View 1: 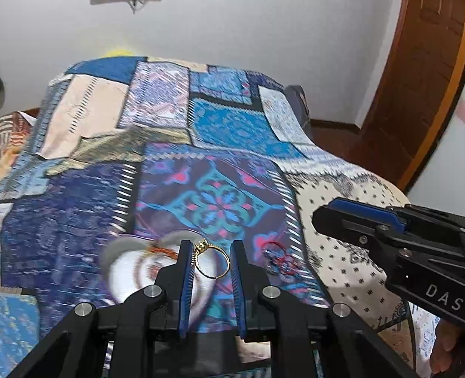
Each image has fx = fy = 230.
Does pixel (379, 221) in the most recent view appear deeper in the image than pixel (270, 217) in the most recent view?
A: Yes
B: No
B
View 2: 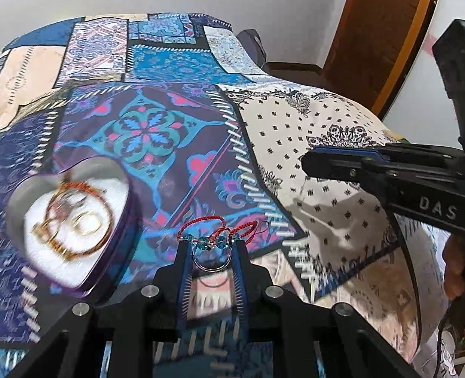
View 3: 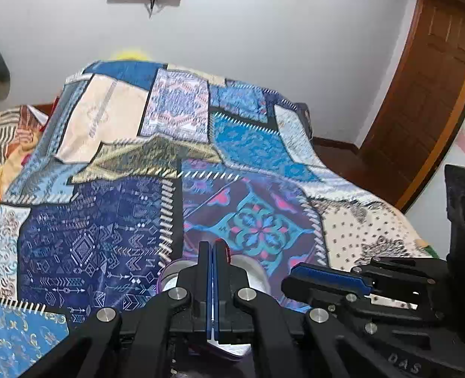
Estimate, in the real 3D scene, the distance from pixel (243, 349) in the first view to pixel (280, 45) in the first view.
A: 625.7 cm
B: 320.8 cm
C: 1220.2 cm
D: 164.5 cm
D
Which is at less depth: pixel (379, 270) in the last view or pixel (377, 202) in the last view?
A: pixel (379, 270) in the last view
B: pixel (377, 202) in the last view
A
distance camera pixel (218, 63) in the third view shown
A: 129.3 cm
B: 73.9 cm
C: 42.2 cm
A
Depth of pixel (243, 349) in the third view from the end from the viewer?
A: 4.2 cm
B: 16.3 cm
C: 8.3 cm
B
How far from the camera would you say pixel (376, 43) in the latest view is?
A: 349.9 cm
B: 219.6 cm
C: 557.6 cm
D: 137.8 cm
D
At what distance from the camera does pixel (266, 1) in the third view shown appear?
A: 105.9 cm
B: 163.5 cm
A
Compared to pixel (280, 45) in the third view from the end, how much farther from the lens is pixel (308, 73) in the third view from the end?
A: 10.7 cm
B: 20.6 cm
B
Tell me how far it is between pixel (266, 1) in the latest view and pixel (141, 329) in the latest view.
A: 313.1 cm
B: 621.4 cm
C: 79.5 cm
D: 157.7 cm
D
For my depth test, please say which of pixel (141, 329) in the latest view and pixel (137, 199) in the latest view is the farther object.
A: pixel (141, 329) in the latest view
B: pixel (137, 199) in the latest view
B
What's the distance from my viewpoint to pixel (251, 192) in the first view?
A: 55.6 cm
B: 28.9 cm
B
